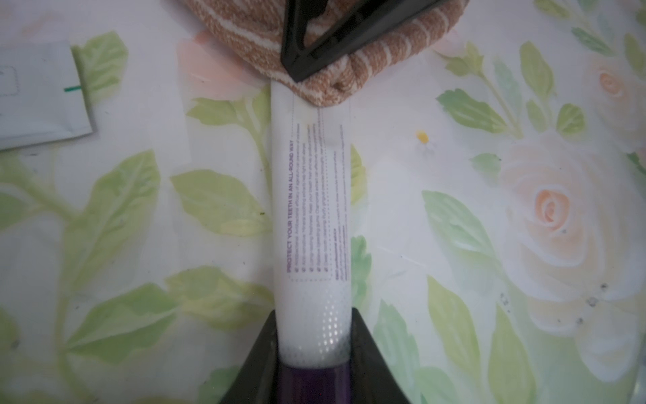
Plotting raw top-origin pixel (x, y) centers on a standard y-up chart, which point sits nearer the chart's top, the dark purple cap located at x=306, y=386 or the white plastic toothpaste tube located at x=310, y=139?
the dark purple cap
Comparing closeness to the camera, which of these claims is accurate: the white plastic toothpaste tube is nearer or the dark purple cap located at x=306, y=386 is nearer?
the dark purple cap is nearer
